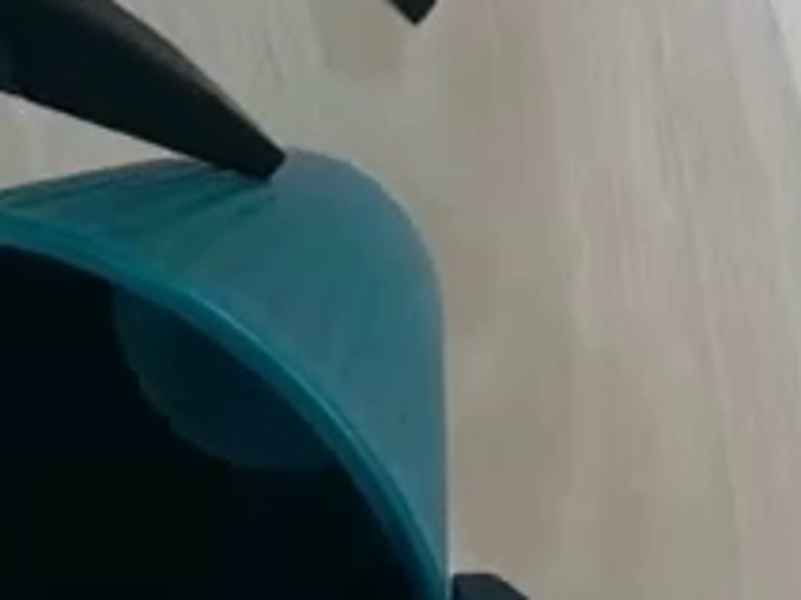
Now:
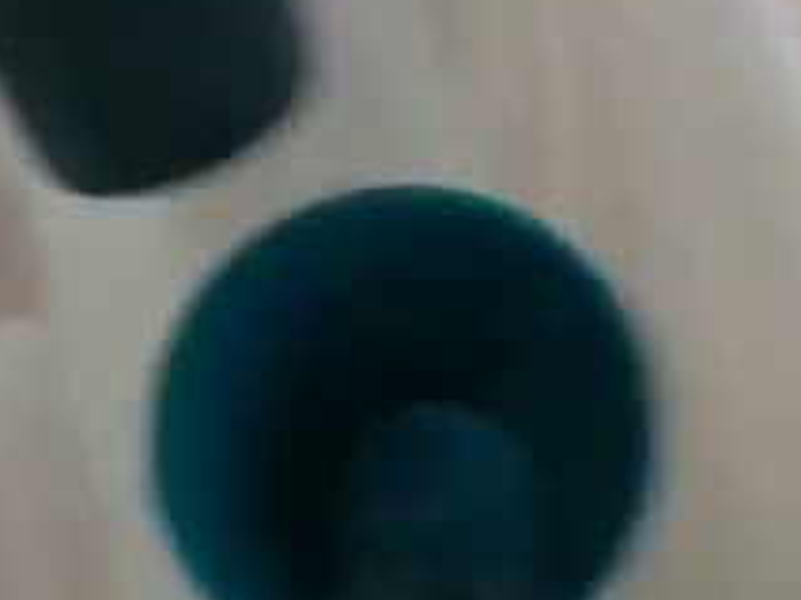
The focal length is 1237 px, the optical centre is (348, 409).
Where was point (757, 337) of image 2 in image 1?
[698, 178]
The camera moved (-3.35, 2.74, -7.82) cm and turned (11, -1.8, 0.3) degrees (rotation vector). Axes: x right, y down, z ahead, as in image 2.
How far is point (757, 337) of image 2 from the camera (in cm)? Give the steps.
Match in image 1: (698, 178)
Lens distortion: small
Without the rotation = (698, 178) rotated by (-11, 1.8, -0.3) degrees = (733, 415)
Parallax in y = 415 - 337 = 78 px
Pixels from centre = 415 - 409 = 6 px
Depth = (focal length * move down - pixels from centre * move ahead) / parallax = (1237 * 2.74 - 6 * (-7.82)) / 78 = (3389.38 - (-46.92)) / 78 = 3436.3 / 78 = 44.1 cm
